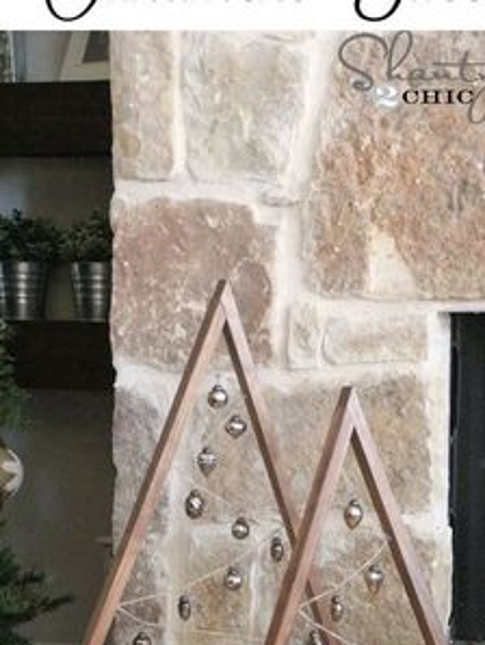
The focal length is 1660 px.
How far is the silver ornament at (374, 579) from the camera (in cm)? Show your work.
Edge pixels: (374, 564), (374, 594)
Real span ≈ 3.4 cm
Span in the image = 594 - 564 = 30 px
Depth = focal length · real span / span in the image = 1660 · 3.4 / 30 = 188.1 cm
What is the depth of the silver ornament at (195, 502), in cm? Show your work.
Edge pixels: (194, 489), (194, 519)
Real span ≈ 3.5 cm
Span in the image = 519 - 489 = 30 px
Depth = focal length · real span / span in the image = 1660 · 3.5 / 30 = 193.7 cm
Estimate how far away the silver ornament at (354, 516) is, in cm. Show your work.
Edge pixels: (352, 498), (352, 530)
Real span ≈ 3.5 cm
Span in the image = 530 - 498 = 32 px
Depth = focal length · real span / span in the image = 1660 · 3.5 / 32 = 181.6 cm
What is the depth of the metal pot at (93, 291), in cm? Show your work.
Edge pixels: (91, 261), (92, 322)
Real span ≈ 9.4 cm
Span in the image = √((92 - 91)² + (322 - 261)²) = 61 px
Depth = focal length · real span / span in the image = 1660 · 9.4 / 61 = 255.8 cm
